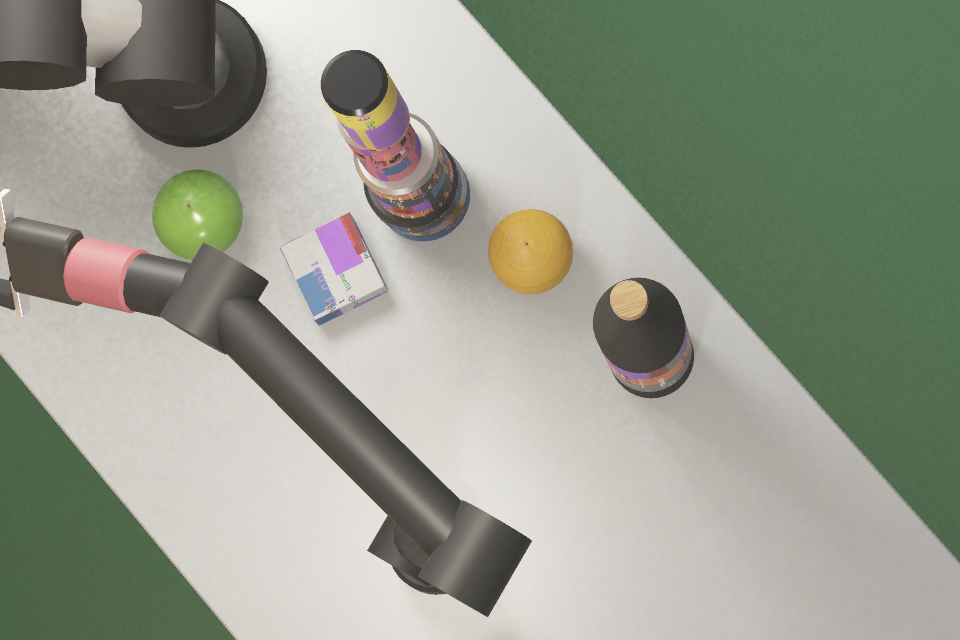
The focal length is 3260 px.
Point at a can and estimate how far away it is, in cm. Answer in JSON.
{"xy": [365, 100], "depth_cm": 252.3}
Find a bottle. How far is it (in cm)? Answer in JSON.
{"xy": [644, 337], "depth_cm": 269.3}
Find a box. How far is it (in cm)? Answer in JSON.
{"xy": [334, 268], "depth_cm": 293.7}
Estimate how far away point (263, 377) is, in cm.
252.2
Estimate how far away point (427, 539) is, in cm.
245.2
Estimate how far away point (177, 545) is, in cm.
293.9
